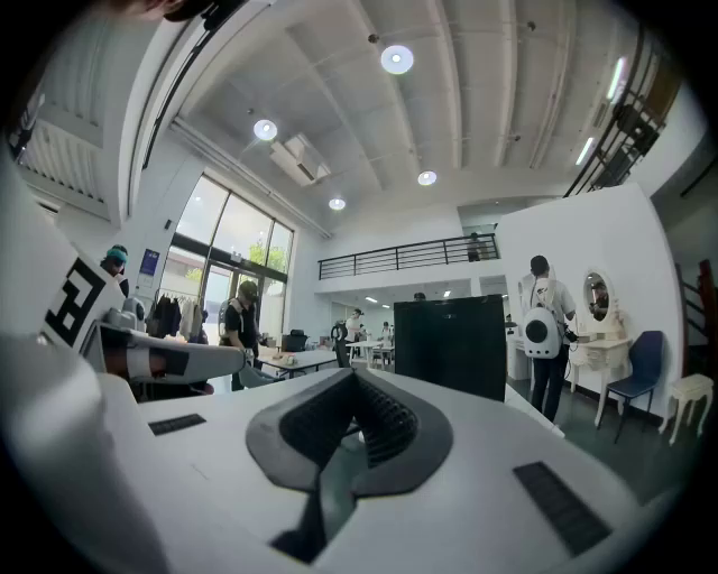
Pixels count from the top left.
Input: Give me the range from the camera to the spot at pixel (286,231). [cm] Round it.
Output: Somewhere near 614cm.
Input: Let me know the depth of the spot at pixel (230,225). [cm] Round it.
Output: Around 410cm.
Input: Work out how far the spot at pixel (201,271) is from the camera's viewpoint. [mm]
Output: 3347mm or so.
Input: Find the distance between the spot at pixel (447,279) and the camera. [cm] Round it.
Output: Roughly 491cm.
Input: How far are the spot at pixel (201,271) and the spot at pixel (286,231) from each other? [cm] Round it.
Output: Approximately 349cm.
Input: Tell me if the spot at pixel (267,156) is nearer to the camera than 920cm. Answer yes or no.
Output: yes
